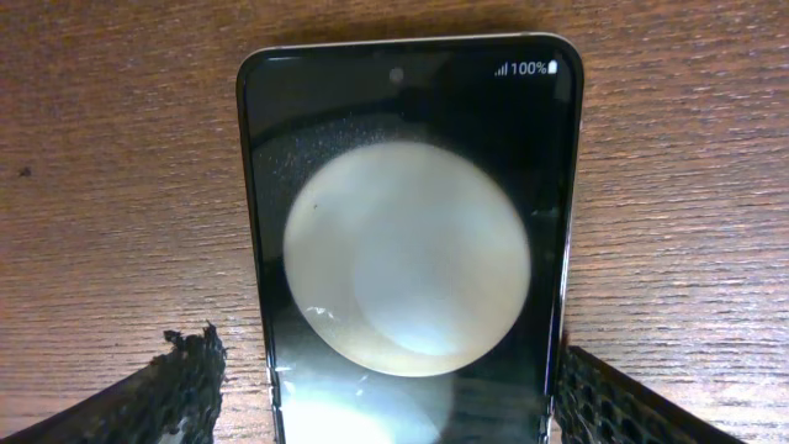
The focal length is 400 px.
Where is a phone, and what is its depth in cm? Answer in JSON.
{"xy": [409, 135], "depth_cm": 8.4}
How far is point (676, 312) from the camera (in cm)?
9.0
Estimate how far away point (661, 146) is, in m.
0.083
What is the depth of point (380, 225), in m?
0.089
